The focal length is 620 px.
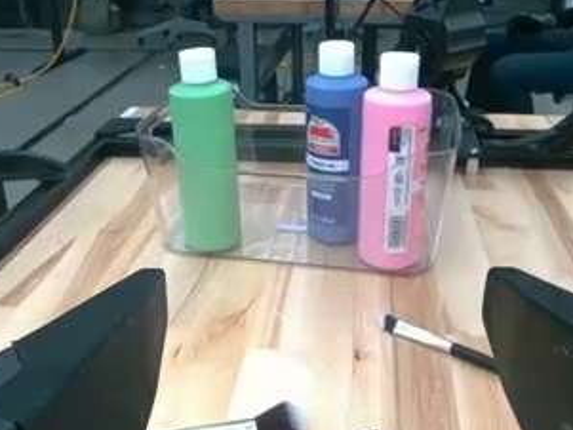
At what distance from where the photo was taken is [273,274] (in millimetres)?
494

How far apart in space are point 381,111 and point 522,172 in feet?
0.991

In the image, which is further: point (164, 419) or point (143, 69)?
point (143, 69)

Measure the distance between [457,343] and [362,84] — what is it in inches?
7.53

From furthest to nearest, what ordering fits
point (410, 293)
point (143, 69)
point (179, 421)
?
point (143, 69)
point (410, 293)
point (179, 421)

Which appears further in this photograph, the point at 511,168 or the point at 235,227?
the point at 511,168

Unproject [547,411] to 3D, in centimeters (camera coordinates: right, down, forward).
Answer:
(3.7, 2.8, 8.9)

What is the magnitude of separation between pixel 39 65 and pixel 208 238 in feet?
13.787

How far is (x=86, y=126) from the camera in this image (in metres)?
3.204

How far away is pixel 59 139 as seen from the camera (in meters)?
3.051

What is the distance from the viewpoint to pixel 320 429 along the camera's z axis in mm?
349

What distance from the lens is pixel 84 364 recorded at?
0.231ft

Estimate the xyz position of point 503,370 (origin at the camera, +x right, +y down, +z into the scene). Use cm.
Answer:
(3.5, 2.5, 10.1)

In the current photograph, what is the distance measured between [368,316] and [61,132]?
2.991m

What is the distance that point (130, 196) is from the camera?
2.049 ft

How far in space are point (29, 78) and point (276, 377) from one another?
417.8 cm

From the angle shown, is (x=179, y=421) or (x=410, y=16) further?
(x=410, y=16)

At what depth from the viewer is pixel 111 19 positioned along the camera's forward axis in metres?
4.758

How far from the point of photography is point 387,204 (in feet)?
1.500

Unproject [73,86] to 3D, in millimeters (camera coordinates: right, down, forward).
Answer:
(-1372, -828, 3913)

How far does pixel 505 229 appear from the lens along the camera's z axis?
550 millimetres

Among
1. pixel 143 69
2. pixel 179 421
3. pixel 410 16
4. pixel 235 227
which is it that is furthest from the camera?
pixel 143 69

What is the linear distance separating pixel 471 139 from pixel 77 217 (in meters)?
0.418
